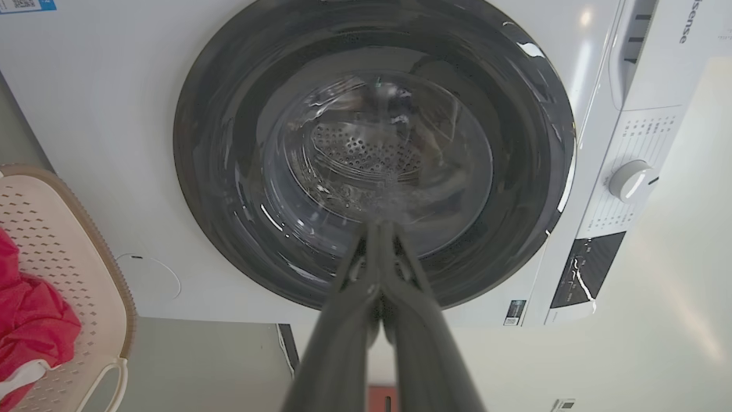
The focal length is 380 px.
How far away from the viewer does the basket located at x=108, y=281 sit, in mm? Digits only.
521
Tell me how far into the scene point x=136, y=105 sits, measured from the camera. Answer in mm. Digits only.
494
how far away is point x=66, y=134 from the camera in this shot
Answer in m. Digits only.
0.527
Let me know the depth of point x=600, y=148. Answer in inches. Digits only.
20.7
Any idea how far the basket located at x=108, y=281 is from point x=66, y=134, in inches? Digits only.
8.1
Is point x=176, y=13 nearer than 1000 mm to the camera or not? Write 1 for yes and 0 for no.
1
